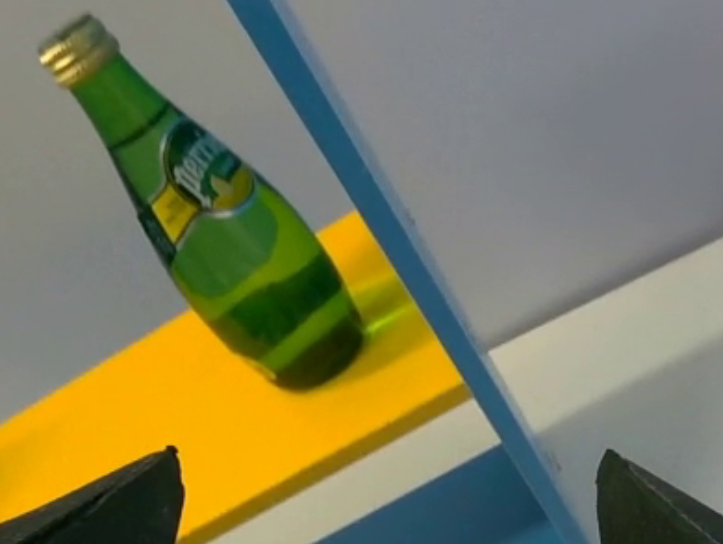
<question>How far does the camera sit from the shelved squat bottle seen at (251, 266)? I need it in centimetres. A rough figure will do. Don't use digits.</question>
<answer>thirty-two centimetres</answer>
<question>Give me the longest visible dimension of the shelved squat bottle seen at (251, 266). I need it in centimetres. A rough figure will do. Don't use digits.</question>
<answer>nineteen centimetres</answer>
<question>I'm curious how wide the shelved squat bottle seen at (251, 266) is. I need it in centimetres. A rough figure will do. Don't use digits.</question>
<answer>five centimetres</answer>
